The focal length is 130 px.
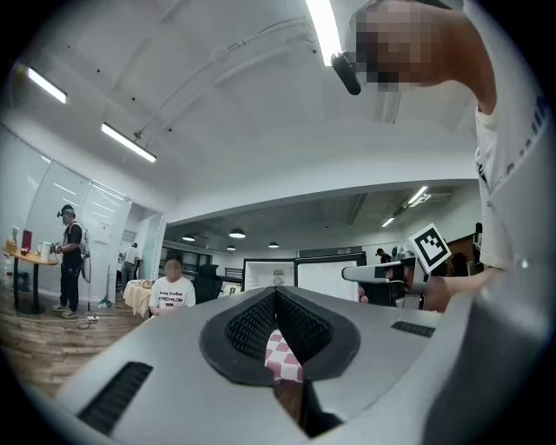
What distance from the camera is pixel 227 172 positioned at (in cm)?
268.5

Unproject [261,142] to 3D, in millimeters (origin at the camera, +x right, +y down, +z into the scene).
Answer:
(-313, -1717, 2563)

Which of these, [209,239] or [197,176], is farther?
[209,239]

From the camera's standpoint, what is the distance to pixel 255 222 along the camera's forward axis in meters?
4.930

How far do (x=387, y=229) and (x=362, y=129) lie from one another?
4.348 m

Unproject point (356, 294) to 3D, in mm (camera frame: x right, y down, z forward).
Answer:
(351, 314, 483)

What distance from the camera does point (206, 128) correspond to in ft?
7.423

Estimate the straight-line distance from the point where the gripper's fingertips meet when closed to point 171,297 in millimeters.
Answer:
1571

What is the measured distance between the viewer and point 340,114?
196.8cm

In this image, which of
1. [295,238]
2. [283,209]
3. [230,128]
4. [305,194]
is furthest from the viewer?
[295,238]

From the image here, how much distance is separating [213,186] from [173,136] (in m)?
1.583

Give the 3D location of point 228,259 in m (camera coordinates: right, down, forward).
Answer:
(-2.144, 1.628, 5.511)

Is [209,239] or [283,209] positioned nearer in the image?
[283,209]

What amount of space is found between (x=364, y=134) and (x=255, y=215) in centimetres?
370.8

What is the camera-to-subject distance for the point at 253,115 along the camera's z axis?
213.2 cm

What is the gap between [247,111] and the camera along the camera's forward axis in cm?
205.7

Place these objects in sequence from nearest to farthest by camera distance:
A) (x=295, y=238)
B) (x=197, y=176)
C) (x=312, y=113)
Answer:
(x=312, y=113), (x=197, y=176), (x=295, y=238)

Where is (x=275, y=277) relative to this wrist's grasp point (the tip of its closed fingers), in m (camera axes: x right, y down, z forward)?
(-0.014, 0.406, 0.937)

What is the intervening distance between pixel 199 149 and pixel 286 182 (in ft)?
8.113

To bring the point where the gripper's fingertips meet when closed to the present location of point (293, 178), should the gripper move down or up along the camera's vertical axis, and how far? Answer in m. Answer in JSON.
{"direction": "up", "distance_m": 0.753}

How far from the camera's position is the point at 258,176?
229.7cm

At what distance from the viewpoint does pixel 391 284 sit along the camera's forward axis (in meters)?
0.169

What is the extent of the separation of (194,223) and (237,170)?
354.7 cm

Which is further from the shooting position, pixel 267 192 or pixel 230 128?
pixel 230 128

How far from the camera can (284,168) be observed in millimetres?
2149

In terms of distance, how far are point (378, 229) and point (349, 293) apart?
5452 millimetres

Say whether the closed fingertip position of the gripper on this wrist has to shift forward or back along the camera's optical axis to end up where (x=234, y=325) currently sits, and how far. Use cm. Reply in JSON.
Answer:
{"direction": "back", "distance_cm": 5.0}
